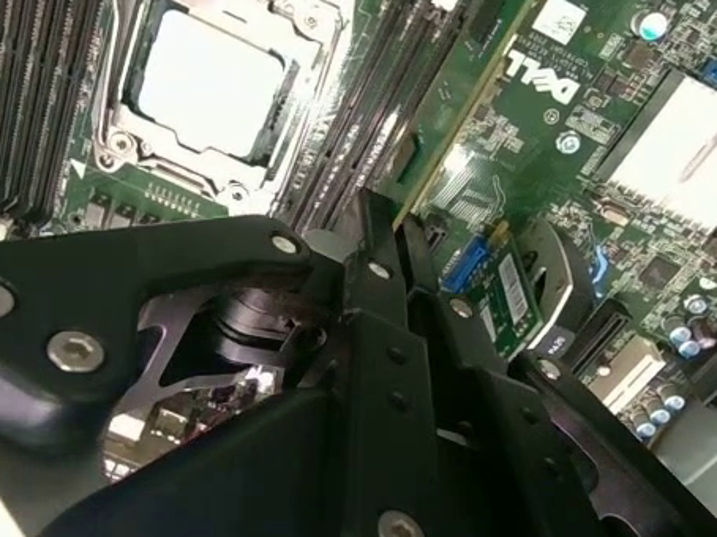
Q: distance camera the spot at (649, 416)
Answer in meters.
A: Approximately 0.275 m.
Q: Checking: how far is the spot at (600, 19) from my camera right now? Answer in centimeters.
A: Approximately 20.0 cm.
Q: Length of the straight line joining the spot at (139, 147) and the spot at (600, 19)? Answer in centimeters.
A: Approximately 16.4 cm.
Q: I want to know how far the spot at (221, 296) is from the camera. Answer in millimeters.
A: Approximately 108 mm.
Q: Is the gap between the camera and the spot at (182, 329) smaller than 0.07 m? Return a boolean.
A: False
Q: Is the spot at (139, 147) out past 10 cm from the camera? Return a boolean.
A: True
